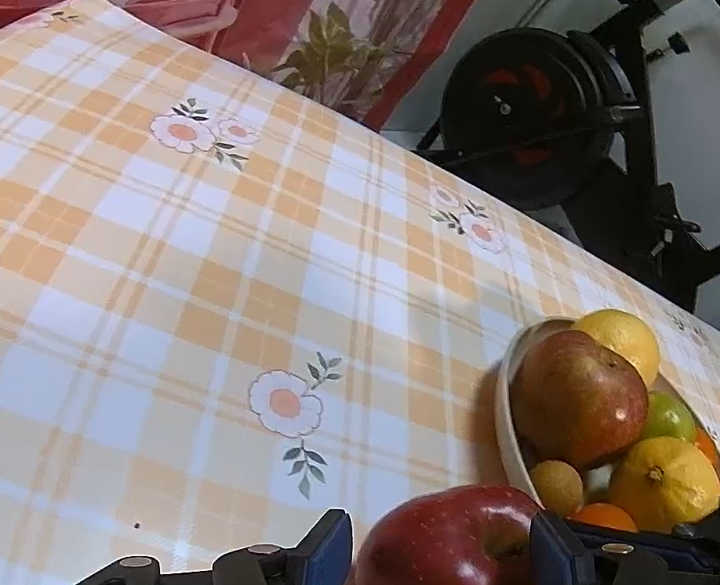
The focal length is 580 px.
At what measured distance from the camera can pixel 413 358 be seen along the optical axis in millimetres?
278

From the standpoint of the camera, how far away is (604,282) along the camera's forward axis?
1.528ft

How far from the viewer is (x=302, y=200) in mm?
324

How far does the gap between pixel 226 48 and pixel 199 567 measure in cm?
61.1

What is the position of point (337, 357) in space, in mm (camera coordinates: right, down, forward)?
(-10, 28, 254)

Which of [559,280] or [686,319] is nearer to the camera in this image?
[559,280]

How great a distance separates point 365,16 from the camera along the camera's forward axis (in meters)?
0.762

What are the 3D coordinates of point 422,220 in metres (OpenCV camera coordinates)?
(0.040, -0.047, 0.376)

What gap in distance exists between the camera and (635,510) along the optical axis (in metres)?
0.219

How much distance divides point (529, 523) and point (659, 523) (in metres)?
0.113

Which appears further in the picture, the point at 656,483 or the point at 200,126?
the point at 200,126

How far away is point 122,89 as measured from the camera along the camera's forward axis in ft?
1.052

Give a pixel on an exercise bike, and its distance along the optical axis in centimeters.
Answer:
(550,107), 129.1 centimeters

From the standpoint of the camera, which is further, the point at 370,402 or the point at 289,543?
the point at 370,402

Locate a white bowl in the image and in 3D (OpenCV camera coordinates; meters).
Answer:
[507,404], at (0.063, 0.048, 0.244)

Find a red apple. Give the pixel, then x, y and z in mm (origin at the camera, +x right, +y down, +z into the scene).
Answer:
(448, 576), at (21, 70, 133)

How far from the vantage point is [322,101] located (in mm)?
856

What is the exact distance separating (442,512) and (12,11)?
0.480 meters

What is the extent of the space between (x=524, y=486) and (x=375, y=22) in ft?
2.417

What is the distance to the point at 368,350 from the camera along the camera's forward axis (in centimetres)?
26.7
